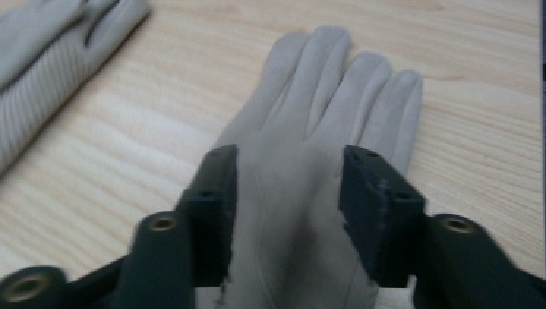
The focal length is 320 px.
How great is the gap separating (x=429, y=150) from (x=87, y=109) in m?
0.18

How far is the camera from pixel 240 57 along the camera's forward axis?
189 millimetres

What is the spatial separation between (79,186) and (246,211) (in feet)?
0.26

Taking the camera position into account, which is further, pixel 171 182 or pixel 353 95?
pixel 353 95

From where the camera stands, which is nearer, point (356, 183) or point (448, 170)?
point (356, 183)

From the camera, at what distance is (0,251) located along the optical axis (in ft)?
0.41

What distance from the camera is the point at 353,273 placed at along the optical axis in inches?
4.23

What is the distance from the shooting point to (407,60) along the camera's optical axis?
19.5 cm

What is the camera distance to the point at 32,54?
0.510ft

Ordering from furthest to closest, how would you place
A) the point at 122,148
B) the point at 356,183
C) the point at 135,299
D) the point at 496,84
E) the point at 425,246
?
the point at 496,84, the point at 122,148, the point at 356,183, the point at 425,246, the point at 135,299

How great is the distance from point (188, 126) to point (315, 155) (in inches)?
2.61

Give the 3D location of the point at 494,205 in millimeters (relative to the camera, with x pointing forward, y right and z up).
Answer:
(149, 101, -23)

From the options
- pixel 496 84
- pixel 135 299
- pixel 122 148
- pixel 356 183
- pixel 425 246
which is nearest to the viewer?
pixel 135 299

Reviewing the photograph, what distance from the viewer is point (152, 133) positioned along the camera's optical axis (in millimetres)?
158

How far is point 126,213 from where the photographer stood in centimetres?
13.7

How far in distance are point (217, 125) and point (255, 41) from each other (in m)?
0.07

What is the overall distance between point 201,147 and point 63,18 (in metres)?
0.10

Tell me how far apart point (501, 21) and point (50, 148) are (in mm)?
284

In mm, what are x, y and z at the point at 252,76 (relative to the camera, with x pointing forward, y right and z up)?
(182, -12, 44)

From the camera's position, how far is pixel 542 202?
15.1 cm

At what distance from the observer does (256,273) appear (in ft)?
0.35

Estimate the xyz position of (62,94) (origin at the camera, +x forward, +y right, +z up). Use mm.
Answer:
(160, -110, 31)

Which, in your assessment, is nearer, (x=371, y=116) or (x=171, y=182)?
(x=171, y=182)
